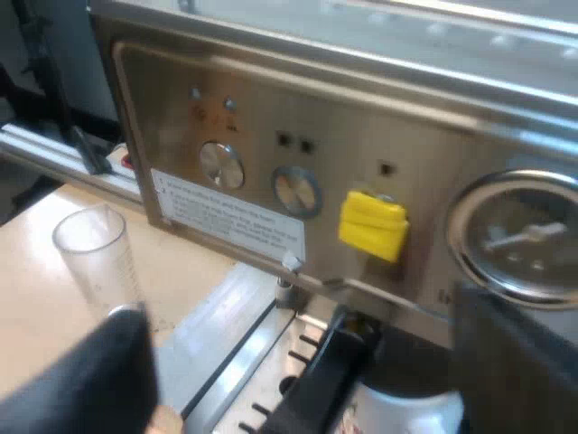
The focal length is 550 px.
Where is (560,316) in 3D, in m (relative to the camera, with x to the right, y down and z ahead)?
(0.077, 0.026, 0.162)

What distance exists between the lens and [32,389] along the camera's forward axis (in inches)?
3.17

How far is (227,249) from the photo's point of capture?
22.5cm

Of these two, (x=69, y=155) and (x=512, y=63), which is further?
(x=69, y=155)

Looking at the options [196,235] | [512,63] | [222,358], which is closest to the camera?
[512,63]

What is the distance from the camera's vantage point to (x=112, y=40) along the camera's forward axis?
0.186 meters

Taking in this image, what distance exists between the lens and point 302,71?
0.157 m

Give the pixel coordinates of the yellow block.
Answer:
(372,224)

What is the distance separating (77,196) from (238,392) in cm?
36.3

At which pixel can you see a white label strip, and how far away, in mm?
(226,217), 213 mm

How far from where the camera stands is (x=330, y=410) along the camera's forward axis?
208mm

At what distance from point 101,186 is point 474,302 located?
58.9 centimetres

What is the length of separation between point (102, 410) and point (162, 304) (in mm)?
429

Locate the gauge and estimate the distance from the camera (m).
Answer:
(519,235), 0.155 m

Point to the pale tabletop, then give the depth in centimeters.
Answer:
(36,298), 51.3 centimeters

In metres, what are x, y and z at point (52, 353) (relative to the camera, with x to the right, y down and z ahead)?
(-0.204, 0.106, 0.465)

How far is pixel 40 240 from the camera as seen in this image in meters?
0.573

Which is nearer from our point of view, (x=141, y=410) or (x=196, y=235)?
(x=141, y=410)

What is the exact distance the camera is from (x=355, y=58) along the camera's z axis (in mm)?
148

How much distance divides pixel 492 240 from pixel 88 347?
11.4cm

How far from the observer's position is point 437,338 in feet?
0.633
